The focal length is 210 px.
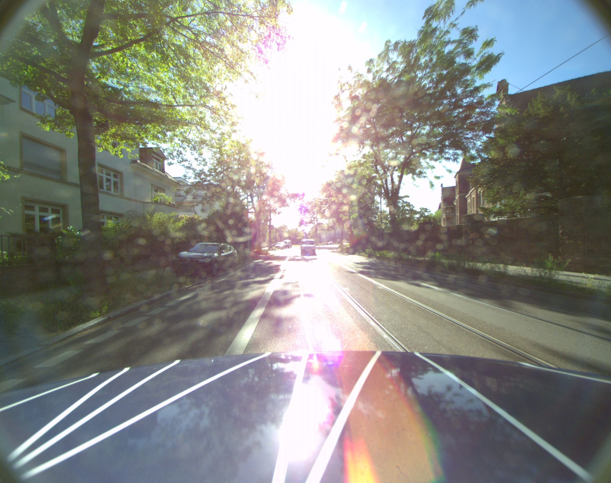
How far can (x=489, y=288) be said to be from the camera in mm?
7351

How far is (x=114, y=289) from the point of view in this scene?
18.9 feet

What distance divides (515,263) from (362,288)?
27.4ft

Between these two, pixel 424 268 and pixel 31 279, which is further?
pixel 424 268

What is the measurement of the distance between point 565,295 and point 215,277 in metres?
12.2

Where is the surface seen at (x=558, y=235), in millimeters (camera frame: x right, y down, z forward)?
(9990, -322, 8525)

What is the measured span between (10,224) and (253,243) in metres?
30.1

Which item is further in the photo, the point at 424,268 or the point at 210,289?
the point at 424,268

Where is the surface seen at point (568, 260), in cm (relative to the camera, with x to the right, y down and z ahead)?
(992, 64, 811)

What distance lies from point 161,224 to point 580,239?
24.0 metres

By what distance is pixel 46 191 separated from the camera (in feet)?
37.6

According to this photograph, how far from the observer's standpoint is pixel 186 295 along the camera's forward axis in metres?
7.41

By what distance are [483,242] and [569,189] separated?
250 inches

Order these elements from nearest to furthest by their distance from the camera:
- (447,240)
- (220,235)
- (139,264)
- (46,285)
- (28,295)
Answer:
(28,295)
(46,285)
(139,264)
(447,240)
(220,235)

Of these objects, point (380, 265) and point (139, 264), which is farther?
point (380, 265)

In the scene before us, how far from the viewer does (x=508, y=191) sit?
14236 millimetres

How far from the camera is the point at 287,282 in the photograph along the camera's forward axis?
28.9 feet

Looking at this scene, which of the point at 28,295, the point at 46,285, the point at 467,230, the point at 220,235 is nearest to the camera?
the point at 28,295

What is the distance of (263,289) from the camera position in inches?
310

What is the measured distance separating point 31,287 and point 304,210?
2669 inches

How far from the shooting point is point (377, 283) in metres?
8.28

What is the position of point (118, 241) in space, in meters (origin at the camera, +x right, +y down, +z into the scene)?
(-8.72, -0.09, 9.97)

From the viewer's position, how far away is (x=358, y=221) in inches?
1656
